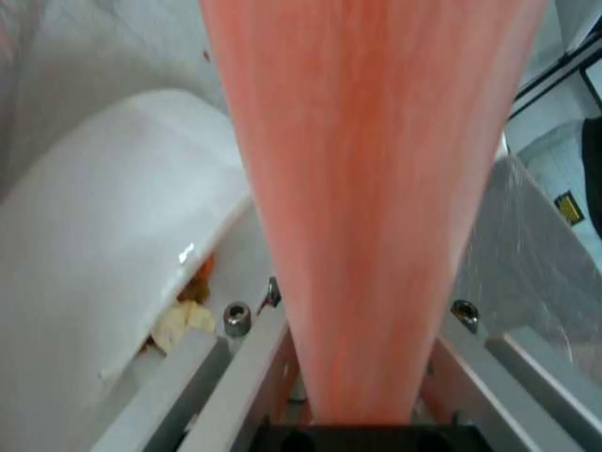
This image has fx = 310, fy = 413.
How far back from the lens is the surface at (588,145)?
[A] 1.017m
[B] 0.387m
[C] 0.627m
[C] 0.627m
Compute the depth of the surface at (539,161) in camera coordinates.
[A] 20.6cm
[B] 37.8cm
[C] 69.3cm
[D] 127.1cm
[C] 69.3cm
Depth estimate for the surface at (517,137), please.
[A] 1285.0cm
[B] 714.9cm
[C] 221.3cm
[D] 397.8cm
[C] 221.3cm
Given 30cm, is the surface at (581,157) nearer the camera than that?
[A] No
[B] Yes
[A] No
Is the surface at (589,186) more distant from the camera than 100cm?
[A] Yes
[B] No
[B] No
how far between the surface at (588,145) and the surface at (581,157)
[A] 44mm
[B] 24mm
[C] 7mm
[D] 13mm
[B] 24mm
